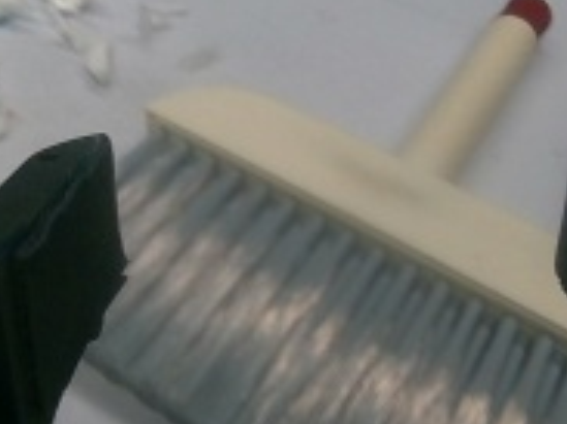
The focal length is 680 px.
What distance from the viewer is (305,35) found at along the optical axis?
0.932ft

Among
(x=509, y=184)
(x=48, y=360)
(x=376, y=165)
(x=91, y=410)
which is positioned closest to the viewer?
(x=48, y=360)

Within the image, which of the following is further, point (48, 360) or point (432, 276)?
point (432, 276)

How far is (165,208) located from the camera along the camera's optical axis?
8.25 inches

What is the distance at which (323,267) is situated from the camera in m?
0.194

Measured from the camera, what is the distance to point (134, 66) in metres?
0.255

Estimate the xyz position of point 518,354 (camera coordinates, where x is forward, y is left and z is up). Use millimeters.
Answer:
(180, -62, -37)

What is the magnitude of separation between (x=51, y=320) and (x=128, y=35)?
213 mm

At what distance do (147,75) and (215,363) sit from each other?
122 mm

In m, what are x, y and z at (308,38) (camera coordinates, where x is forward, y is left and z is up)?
(0.283, -0.011, 0.074)

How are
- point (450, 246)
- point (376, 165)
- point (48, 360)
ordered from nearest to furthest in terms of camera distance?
point (48, 360)
point (450, 246)
point (376, 165)

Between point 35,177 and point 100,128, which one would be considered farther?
point 100,128

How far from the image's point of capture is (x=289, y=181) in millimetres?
205

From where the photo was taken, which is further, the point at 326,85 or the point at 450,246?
the point at 326,85

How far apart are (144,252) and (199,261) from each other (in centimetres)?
1.6

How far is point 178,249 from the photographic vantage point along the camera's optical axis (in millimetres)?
200

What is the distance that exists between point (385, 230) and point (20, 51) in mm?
158

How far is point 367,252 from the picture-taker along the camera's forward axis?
0.198 m

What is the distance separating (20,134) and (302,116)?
0.095 meters

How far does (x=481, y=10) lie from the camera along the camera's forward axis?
0.319m

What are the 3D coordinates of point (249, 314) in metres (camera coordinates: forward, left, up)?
(0.188, 0.009, -0.028)

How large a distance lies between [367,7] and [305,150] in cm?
12.1

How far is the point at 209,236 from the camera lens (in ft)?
0.671
